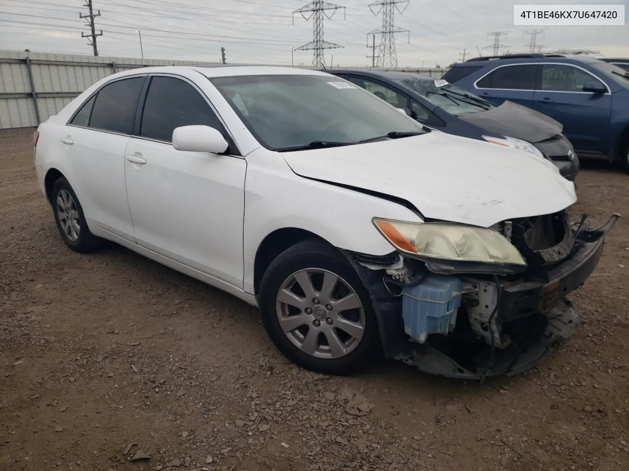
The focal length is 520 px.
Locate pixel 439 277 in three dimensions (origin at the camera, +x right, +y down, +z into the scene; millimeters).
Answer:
(566, 192, 2340)

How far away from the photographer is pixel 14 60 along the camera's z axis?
14.6 metres

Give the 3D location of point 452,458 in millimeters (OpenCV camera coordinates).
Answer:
(602, 976, 2260)

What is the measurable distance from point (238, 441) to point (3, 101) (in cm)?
1546

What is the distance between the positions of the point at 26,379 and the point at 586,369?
123 inches

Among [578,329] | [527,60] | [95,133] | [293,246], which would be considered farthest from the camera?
[527,60]

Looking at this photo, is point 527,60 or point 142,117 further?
point 527,60

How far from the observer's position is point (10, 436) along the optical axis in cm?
244

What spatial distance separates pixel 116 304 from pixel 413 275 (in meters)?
2.42

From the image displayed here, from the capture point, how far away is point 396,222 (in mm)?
2359

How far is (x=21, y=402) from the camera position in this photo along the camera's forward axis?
8.86ft

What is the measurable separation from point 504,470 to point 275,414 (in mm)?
1069

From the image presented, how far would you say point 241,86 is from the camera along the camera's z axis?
338 cm

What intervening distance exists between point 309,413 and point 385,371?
1.79ft

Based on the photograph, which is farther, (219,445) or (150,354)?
(150,354)

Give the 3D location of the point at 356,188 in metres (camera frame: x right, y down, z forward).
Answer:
(0.20, -0.23, 2.53)

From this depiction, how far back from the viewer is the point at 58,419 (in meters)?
2.56

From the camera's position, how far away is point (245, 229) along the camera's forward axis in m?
2.94

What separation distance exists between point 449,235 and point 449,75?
25.6ft

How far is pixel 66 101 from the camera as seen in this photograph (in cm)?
1625

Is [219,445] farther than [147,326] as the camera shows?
No

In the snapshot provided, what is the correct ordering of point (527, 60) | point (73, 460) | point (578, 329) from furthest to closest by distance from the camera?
point (527, 60) → point (578, 329) → point (73, 460)

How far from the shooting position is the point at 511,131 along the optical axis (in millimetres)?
6074
